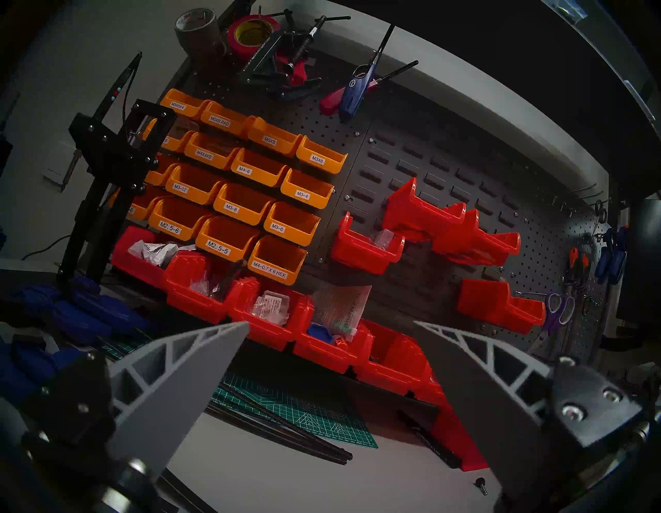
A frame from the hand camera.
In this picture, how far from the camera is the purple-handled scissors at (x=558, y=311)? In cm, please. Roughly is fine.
46 cm or so.
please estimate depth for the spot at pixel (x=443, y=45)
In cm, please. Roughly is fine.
That's 58 cm.
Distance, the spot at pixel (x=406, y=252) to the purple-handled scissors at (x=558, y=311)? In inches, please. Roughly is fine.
It comes to 14 in.
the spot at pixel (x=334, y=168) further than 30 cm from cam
yes
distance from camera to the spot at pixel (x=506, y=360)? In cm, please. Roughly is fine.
Maybe 7 cm.
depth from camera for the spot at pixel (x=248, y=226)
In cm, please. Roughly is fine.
I'd say 47 cm.
